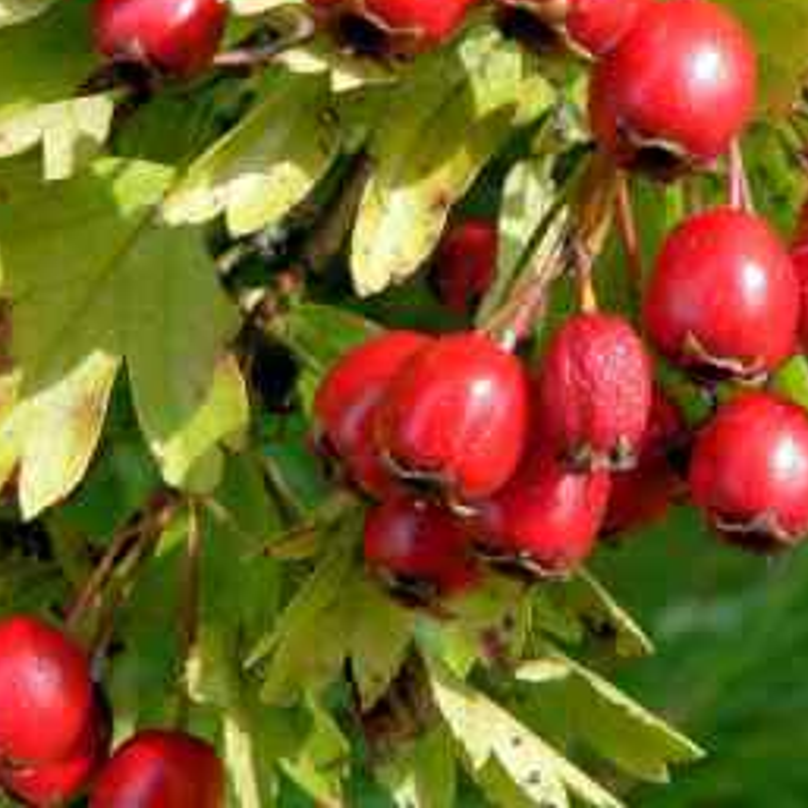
- how wide the berry with dark calyx at pixel (674, 89) is, in m?
- 0.011m
- What distance is the berry with dark calyx at pixel (674, 89) from the camera at, in m?
- 0.200m
